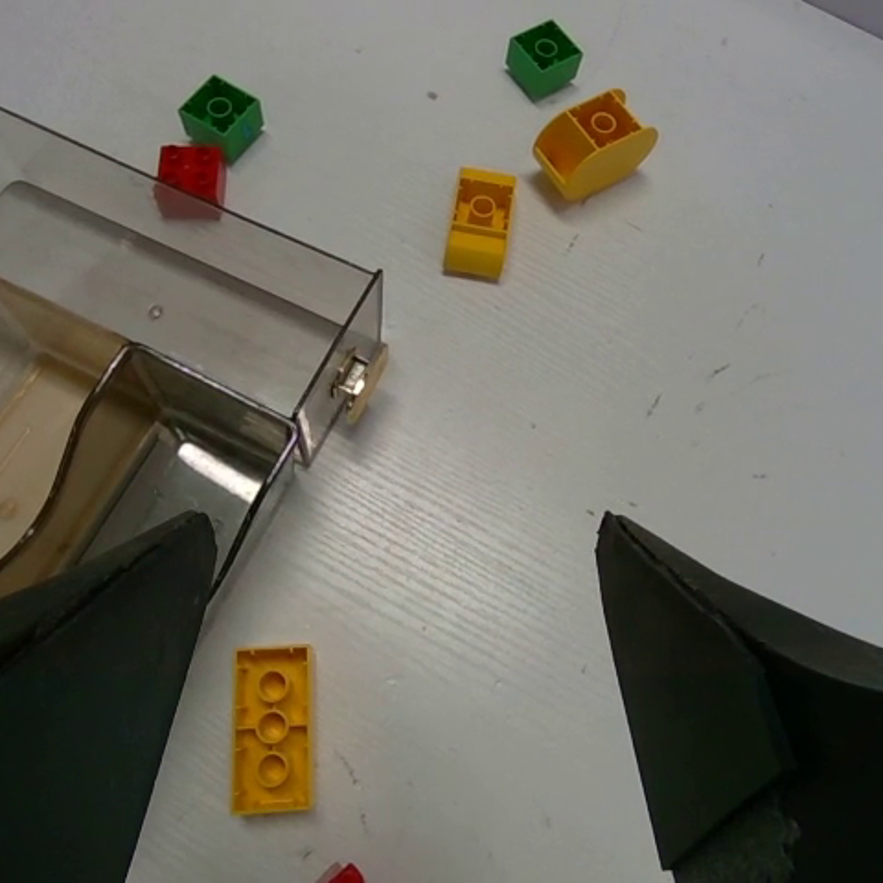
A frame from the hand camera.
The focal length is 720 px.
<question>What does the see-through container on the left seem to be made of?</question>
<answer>It seems to be made of clear, slightly tinted plastic.</answer>
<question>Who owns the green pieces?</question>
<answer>Can't tell from the photo.</answer>
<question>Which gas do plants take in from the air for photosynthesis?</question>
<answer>Carbon dioxide.</answer>
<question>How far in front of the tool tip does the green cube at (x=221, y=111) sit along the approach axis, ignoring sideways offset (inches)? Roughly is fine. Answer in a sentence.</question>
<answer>Moving straight along its axis, the tool tip reaches the level of the green cube at (x=221, y=111) after 13 inches.</answer>
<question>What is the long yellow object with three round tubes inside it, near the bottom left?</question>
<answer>It is a toy building brick lying upside down.</answer>
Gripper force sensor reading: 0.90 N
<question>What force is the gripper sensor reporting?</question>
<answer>The gripper force sensor reports 0.90 N.</answer>
